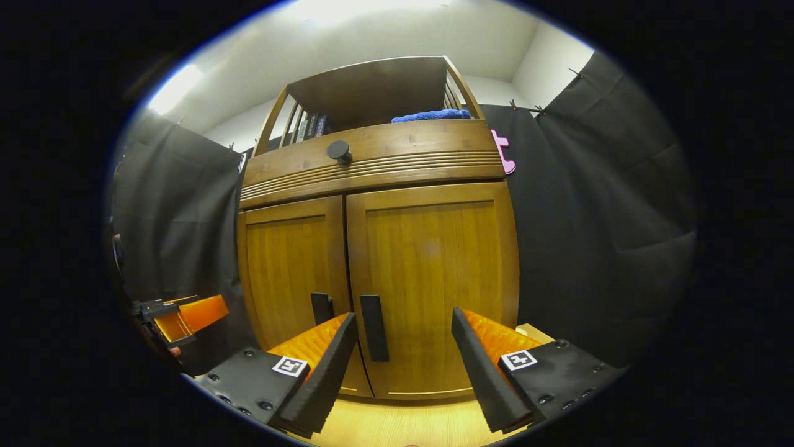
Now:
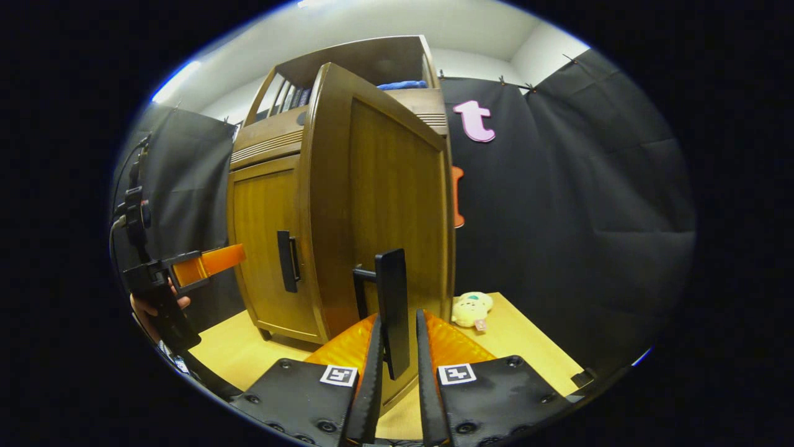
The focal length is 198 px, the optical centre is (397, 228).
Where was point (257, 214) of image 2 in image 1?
[278, 267]
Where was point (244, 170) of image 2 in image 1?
[258, 211]
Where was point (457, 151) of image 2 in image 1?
hidden
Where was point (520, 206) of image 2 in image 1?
[545, 237]
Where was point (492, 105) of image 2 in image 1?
[509, 133]
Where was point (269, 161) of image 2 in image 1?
[290, 201]
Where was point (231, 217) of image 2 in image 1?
[244, 266]
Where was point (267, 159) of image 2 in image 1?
[288, 199]
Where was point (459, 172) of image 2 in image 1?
hidden
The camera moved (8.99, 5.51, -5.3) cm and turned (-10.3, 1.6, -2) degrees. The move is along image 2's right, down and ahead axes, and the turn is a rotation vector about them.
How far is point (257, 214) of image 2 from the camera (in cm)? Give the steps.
In image 1: (278, 267)
Lens distortion: too large to triangulate
Estimated depth ≈ 38.7 cm
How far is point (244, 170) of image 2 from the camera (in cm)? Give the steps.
In image 1: (258, 211)
Lens distortion: too large to triangulate
Estimated depth ≈ 37.8 cm
